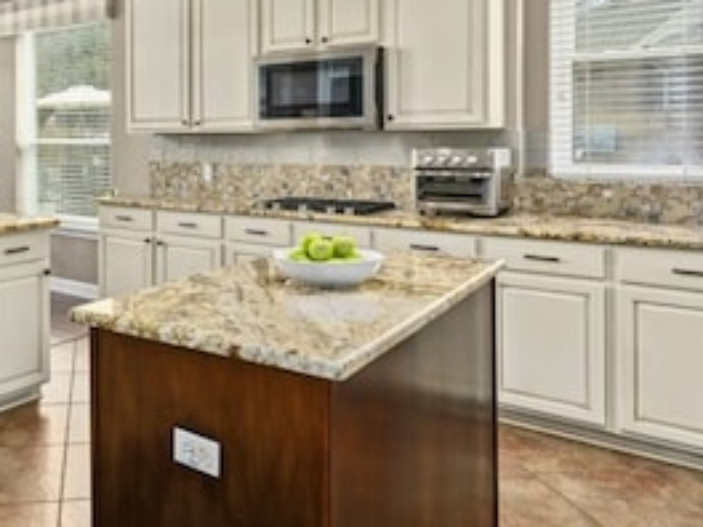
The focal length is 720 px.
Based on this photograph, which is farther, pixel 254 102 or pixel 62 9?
pixel 62 9

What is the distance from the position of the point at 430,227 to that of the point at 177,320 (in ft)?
6.84

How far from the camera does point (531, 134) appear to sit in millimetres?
3908

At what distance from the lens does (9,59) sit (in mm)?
5571

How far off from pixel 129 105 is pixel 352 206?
177cm

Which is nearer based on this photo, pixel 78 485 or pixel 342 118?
pixel 78 485

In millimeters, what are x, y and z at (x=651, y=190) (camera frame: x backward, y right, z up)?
(-3711, 1279, 366)

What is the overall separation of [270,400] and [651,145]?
282cm

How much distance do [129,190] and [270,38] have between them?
1.82 meters

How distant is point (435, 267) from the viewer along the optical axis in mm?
2339

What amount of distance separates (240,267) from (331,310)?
531 millimetres

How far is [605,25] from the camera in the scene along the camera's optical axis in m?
3.73

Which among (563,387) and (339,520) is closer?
(339,520)

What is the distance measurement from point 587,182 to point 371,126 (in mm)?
1015

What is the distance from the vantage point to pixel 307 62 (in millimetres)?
3932

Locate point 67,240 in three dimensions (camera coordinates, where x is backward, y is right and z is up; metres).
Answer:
(-5.53, -2.27, 0.15)

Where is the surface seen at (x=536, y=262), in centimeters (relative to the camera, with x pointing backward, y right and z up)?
(-340, 73, 3)

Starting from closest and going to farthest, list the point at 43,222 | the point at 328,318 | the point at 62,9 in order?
the point at 328,318, the point at 43,222, the point at 62,9

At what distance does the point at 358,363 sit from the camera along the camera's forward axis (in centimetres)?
144

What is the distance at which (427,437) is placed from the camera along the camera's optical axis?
195cm

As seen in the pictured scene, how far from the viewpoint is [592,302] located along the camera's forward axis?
3338mm

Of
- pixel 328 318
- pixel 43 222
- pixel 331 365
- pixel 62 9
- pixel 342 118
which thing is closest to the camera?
pixel 331 365

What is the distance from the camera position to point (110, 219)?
4436mm
